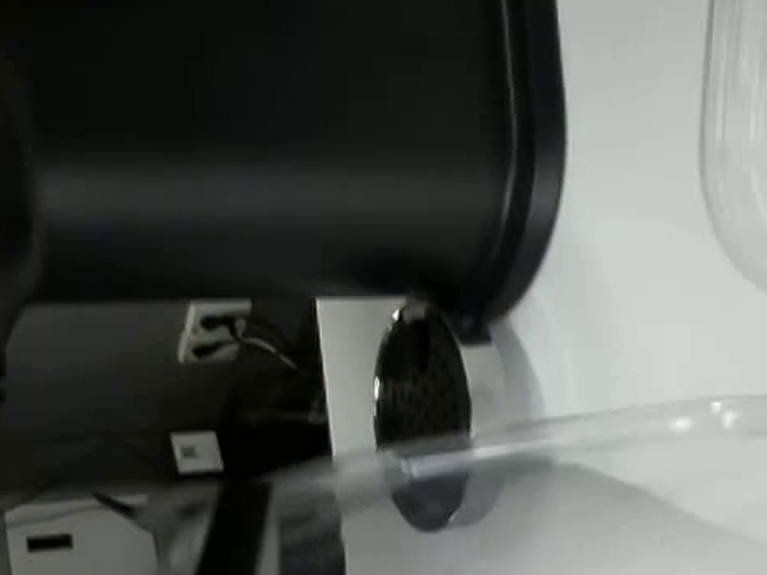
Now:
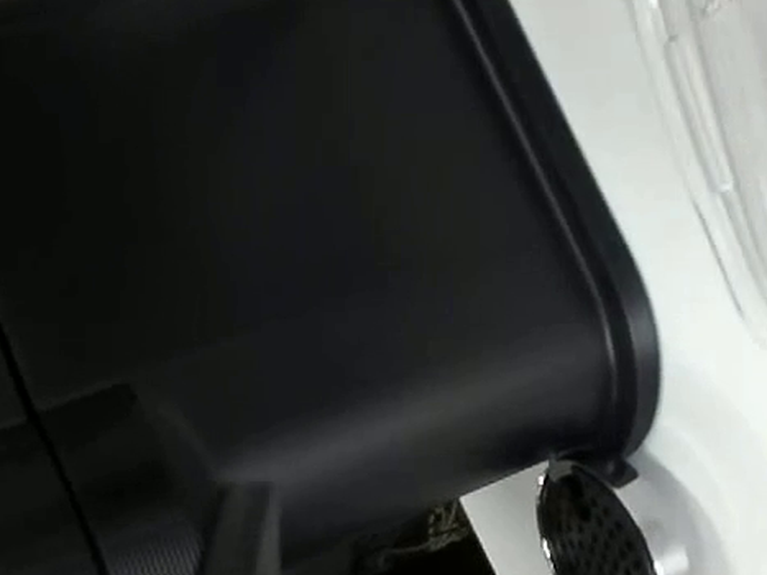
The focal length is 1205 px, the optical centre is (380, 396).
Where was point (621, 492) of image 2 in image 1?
[466, 350]
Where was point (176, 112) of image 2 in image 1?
out of view
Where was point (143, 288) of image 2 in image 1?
out of view
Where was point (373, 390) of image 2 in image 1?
[240, 144]
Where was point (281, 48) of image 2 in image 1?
out of view
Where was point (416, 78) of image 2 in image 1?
out of view
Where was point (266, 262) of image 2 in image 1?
out of view
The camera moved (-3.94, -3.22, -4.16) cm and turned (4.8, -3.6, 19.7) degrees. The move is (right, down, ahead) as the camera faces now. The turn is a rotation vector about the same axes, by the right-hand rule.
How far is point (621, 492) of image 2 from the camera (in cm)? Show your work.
Match in image 1: (466, 350)
Lens distortion: small
Corrected for the turn = (466, 350) rotated by (-4.8, 3.6, -19.7) degrees = (538, 410)
Parallax in x = 538 - 621 = -83 px
Pixels from centre = 538 - 380 = 158 px
Depth = (focal length · move right - pixels from centre · move ahead) / parallax = (1205 · (-3.94) - 158 · (-4.16)) / (-83) = (-4747.7 - (-657.28)) / (-83) = -4090.42 / (-83) = 49.3 cm
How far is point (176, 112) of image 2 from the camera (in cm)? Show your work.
Match in image 1: out of view, so can't triangulate
Depth ≈ 47.1 cm
